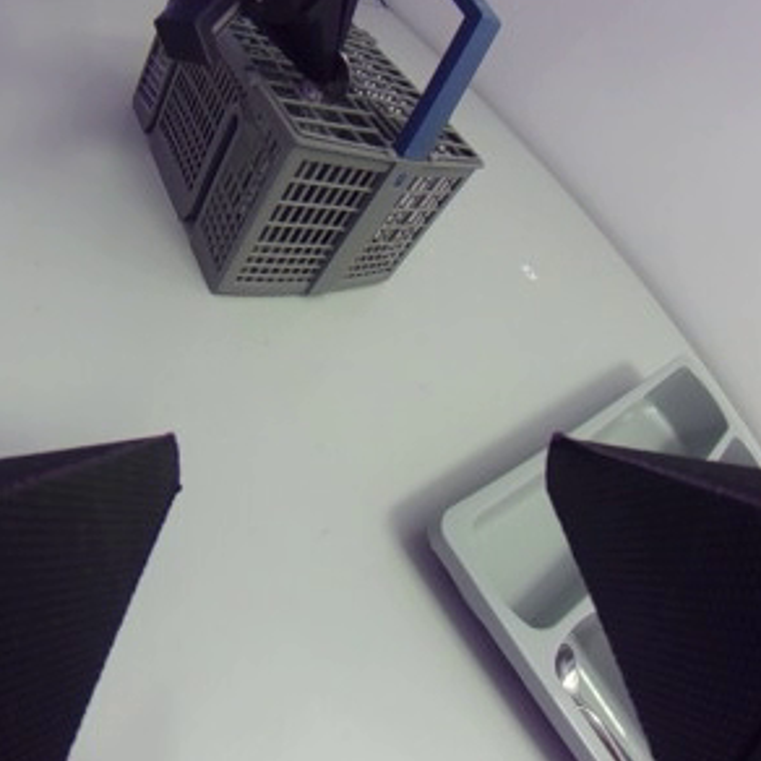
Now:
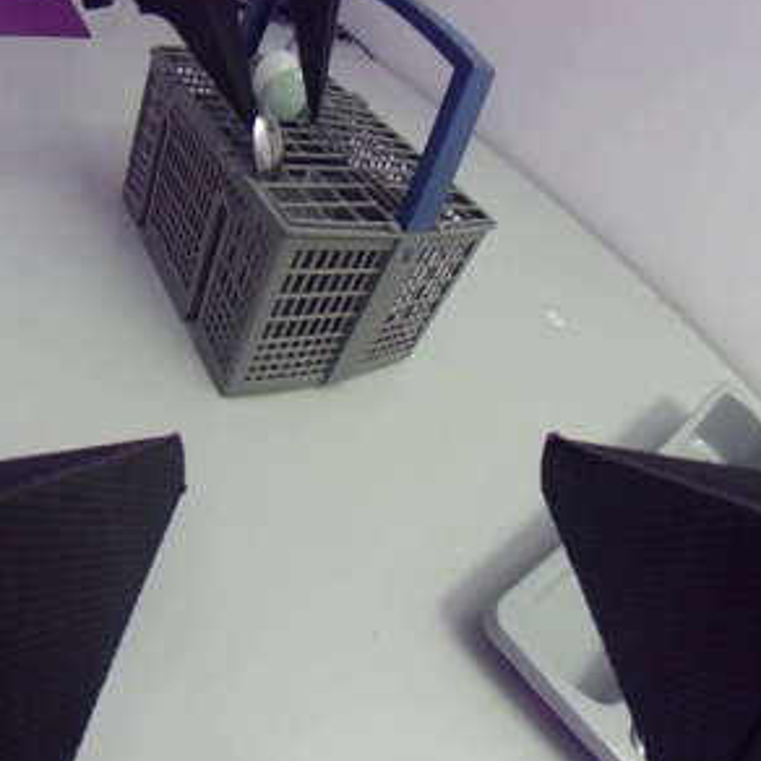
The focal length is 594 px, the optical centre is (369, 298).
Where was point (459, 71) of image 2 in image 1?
[469, 21]
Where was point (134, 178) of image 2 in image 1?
[146, 86]
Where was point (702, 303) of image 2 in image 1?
[673, 281]
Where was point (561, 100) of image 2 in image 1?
[563, 68]
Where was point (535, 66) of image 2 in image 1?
[542, 32]
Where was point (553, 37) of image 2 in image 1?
[564, 8]
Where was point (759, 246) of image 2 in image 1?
[735, 234]
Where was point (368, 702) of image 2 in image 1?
[319, 590]
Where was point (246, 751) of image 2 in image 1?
[201, 623]
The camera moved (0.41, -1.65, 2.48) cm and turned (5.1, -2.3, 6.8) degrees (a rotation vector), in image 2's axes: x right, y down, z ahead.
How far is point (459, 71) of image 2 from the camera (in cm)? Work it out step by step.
In image 1: (469, 21)
Lens distortion: too large to triangulate
Estimated depth ≈ 25.4 cm
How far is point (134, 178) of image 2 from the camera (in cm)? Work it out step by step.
In image 1: (146, 86)
Lens distortion: too large to triangulate
Estimated depth ≈ 39.8 cm
